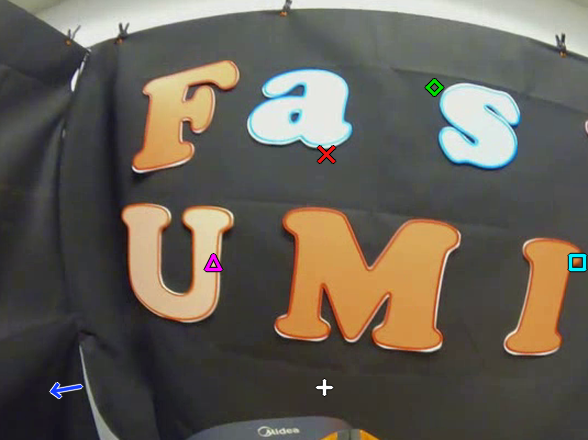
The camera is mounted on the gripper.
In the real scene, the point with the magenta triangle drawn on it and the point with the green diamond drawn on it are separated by 0.702 metres, point to point.
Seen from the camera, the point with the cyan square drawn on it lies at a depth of 0.625 metres.
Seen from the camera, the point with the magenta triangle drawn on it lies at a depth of 0.806 metres.
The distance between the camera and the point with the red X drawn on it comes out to 0.771 metres.
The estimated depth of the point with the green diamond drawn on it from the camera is 0.740 metres.
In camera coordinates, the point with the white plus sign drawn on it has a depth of 0.720 metres.
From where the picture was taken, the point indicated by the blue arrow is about 0.721 metres away.
